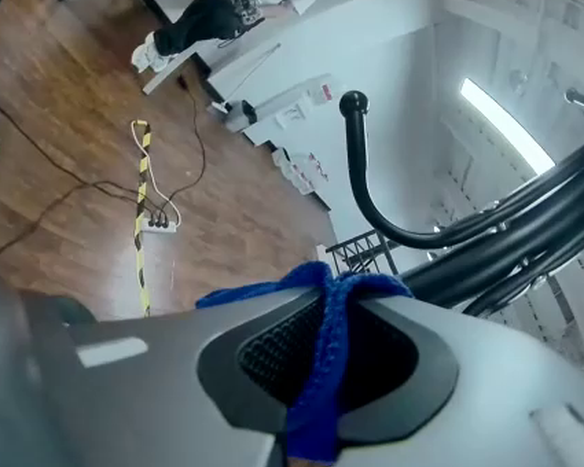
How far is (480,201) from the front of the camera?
2.94m

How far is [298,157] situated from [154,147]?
7.051 feet

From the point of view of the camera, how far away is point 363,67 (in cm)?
182.0

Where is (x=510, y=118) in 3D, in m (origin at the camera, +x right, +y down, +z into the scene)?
(1.708, -0.823, 0.895)

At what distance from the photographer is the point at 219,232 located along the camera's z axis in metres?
1.50

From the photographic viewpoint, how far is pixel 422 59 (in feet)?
5.37

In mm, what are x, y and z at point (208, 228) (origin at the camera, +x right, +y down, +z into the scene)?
(-566, -20, 1409)

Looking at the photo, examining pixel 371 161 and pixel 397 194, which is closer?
pixel 371 161

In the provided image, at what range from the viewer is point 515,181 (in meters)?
1.61

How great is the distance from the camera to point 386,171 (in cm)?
360.5

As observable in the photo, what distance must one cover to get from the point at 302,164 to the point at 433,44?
248.0 centimetres

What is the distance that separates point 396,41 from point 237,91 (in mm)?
1916

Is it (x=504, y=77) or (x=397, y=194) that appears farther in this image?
(x=397, y=194)

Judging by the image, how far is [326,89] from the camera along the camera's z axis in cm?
190.4

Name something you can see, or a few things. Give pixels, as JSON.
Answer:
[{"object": "blue cloth", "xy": [329, 353]}, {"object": "pole", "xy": [553, 221]}]

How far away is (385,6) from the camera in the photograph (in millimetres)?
1053

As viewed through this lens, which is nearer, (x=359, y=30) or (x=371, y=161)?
(x=359, y=30)

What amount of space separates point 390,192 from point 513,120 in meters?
3.50
